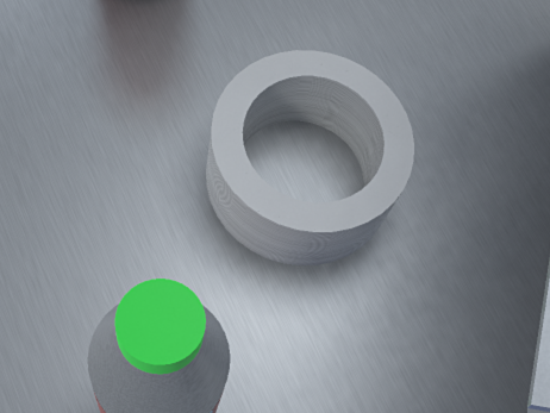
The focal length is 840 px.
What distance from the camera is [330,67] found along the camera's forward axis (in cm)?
46.7

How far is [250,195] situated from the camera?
428mm

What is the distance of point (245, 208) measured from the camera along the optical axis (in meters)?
0.43

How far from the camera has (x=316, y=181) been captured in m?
0.49

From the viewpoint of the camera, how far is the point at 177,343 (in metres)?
0.28
